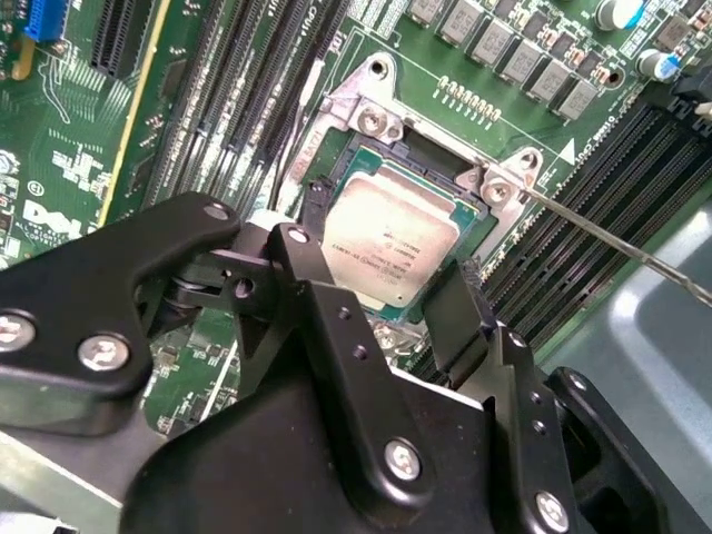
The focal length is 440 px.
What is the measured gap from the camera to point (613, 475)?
0.093 metres

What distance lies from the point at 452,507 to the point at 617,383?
114 millimetres

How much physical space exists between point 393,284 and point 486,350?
0.152 ft

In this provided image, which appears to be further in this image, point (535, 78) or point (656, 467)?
point (535, 78)

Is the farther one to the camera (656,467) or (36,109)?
(36,109)

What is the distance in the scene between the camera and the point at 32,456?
5.5 cm

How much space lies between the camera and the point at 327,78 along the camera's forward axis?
128mm

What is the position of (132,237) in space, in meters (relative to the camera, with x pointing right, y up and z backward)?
(-0.043, 0.005, -0.085)

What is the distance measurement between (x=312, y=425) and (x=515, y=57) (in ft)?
0.358

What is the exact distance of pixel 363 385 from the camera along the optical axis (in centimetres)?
7.3

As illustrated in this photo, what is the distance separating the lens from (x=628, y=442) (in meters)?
0.099

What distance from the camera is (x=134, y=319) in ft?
0.224

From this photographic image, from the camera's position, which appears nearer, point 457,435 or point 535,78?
point 457,435

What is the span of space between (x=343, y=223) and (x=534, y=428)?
84mm

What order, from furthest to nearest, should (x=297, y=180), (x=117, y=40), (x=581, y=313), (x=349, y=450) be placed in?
(x=581, y=313), (x=297, y=180), (x=117, y=40), (x=349, y=450)

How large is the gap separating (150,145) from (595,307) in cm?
16.7

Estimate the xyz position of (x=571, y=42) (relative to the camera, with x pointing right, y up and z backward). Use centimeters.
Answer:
(6.2, 6.3, -12.4)

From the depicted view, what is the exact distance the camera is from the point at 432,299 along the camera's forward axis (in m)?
0.158

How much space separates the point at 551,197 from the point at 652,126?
0.035 metres

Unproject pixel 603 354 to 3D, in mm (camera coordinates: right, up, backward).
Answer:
(93, -34, -163)

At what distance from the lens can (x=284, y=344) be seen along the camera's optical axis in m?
0.095

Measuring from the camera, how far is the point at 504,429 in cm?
8.4

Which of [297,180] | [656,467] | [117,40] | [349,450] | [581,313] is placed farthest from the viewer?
[581,313]
